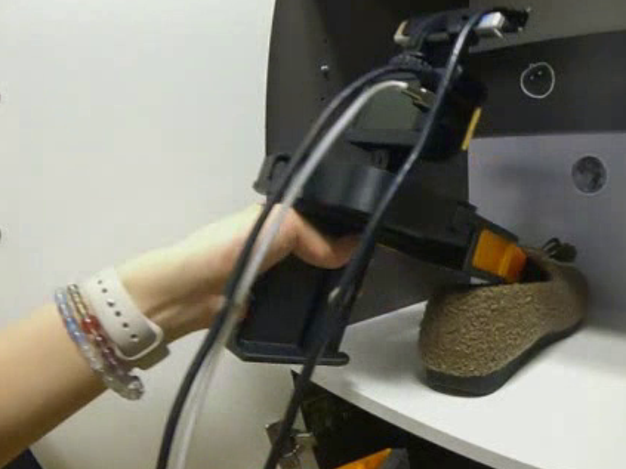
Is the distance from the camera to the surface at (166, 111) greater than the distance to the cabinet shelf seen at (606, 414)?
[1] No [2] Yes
2
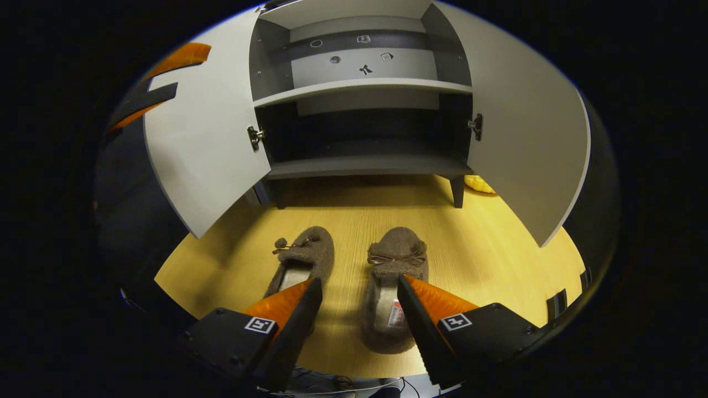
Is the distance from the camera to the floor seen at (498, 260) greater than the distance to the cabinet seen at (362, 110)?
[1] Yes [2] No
2
